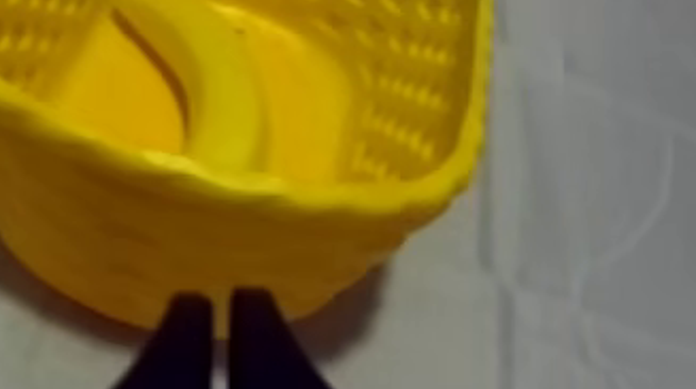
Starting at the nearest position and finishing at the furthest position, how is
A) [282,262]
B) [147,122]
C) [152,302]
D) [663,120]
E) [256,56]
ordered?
[282,262] < [152,302] < [147,122] < [256,56] < [663,120]

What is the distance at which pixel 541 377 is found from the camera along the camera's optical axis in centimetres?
33.8

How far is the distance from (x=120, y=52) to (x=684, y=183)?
32.3 centimetres

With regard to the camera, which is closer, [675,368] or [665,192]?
[675,368]

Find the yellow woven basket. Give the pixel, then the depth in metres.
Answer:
(152, 220), 0.215 metres

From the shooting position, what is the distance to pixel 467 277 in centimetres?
35.8

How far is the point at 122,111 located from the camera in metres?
0.34

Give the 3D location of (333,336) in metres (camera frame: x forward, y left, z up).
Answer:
(0.315, 0.005, -0.055)

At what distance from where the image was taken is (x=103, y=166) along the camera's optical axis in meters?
0.20

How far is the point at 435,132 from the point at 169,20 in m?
0.15

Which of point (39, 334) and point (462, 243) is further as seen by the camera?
point (462, 243)

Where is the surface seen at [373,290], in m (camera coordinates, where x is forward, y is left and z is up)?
(0.335, -0.010, -0.039)

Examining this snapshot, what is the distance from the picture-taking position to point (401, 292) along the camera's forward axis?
34.0 centimetres

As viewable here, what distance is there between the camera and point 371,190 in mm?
219

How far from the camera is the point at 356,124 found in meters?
0.38

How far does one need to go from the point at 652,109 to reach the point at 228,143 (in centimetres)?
29.6

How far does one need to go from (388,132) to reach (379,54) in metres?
0.06

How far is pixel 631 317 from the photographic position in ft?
1.24
